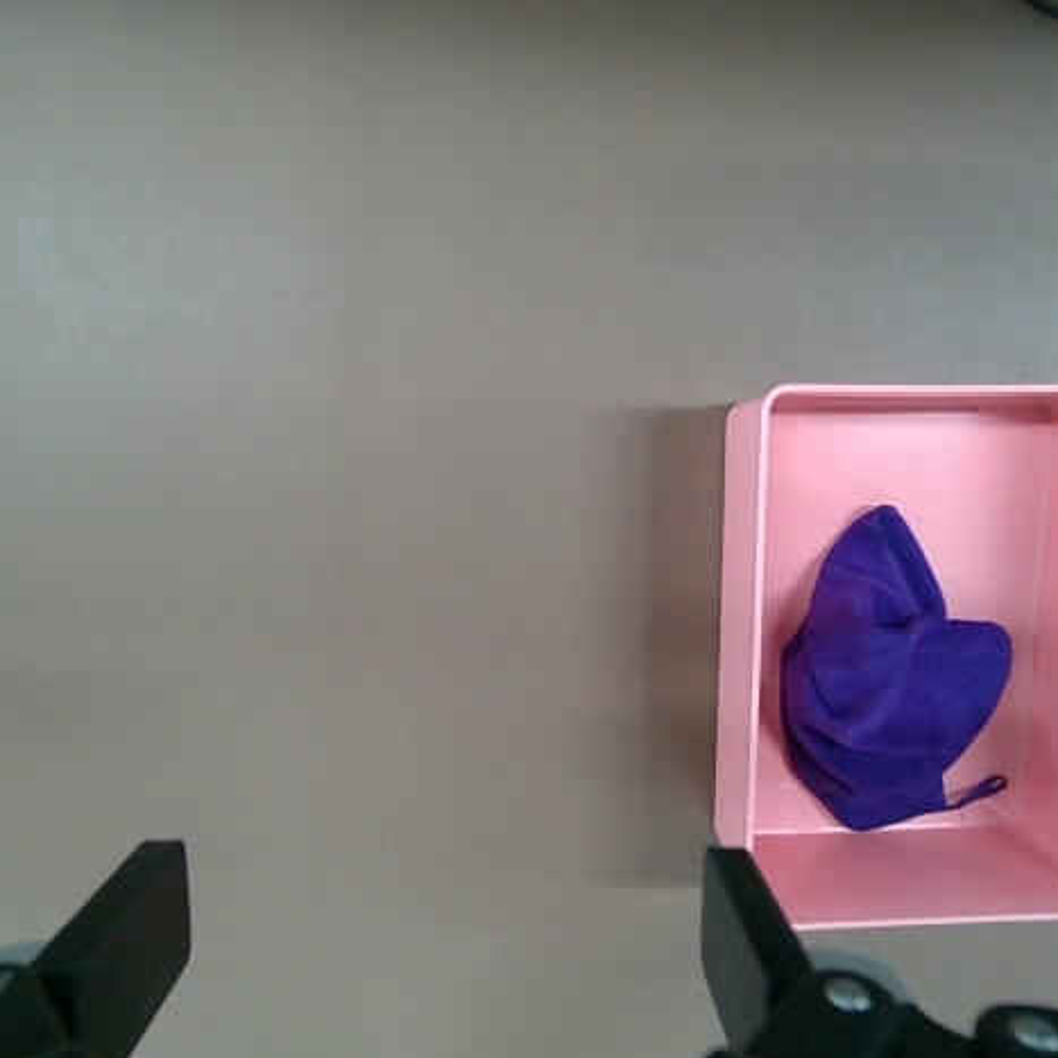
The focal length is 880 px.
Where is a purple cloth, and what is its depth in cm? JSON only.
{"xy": [893, 685], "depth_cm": 54.3}
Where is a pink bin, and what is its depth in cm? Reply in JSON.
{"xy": [1034, 492], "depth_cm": 58.9}
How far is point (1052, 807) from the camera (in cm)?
59.5
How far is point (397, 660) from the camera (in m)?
0.587
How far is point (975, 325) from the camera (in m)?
0.571
